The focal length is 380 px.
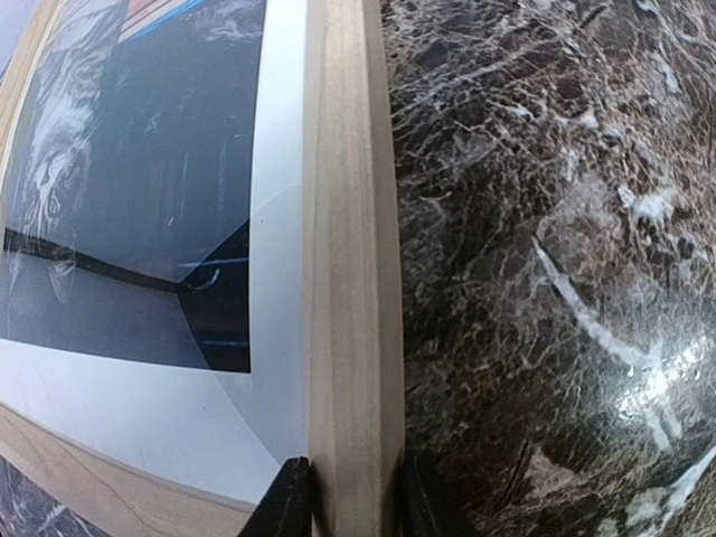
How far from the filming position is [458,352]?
9.6cm

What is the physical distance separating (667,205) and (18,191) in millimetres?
336

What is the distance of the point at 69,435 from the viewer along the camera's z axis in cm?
14.1

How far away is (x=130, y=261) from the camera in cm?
13.6

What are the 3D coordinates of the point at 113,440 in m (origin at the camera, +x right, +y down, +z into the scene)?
(-0.099, 0.072, 0.130)

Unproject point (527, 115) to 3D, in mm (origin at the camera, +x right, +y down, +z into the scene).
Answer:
(52, -44, 97)

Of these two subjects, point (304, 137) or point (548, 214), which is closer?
point (548, 214)

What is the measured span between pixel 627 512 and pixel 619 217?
3.28 inches

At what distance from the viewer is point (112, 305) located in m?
0.138

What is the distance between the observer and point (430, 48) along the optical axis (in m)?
0.109

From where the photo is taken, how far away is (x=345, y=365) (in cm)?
8.4

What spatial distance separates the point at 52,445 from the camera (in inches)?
5.71

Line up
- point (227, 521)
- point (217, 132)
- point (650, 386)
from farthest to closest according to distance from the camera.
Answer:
point (217, 132) → point (227, 521) → point (650, 386)

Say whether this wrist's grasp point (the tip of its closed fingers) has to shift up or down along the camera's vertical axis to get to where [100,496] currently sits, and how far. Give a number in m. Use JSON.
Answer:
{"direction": "down", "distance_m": 0.047}

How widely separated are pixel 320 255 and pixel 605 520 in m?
0.109

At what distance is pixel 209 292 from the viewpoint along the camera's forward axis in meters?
0.120

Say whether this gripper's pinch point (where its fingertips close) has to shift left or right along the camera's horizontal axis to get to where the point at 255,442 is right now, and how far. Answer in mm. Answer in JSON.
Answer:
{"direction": "left", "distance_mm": 31}

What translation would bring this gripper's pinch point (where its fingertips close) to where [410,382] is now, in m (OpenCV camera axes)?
(0.014, -0.024, 0.007)

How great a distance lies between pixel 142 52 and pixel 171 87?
0.046 m

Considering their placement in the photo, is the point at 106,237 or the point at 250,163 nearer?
the point at 250,163

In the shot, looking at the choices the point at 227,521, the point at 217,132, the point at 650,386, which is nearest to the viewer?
the point at 650,386

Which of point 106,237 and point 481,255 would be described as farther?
point 106,237

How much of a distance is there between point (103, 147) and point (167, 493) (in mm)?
157

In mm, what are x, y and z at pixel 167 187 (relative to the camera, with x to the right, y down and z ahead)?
(-69, -31, 133)

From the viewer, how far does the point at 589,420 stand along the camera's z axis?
8.2 centimetres

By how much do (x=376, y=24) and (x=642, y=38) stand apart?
0.092 meters

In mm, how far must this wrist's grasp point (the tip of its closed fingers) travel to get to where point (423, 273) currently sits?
57
